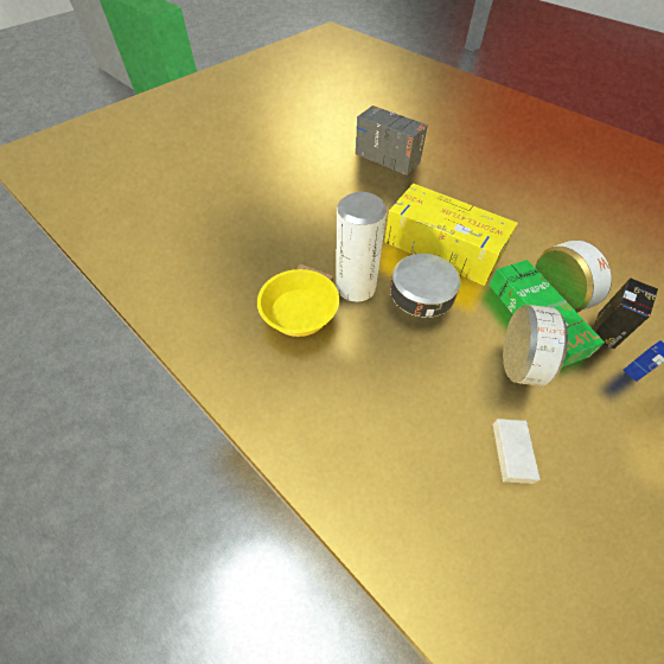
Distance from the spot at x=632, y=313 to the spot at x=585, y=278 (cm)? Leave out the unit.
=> 6.0
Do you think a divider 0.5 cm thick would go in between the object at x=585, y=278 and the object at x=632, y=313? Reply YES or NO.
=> YES
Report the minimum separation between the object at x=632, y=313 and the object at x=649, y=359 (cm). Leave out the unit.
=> 2.3
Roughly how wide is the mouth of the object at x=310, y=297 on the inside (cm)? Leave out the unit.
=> 9.1
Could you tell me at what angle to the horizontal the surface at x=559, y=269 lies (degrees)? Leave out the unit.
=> 90
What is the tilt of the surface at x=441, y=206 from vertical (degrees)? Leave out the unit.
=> 90
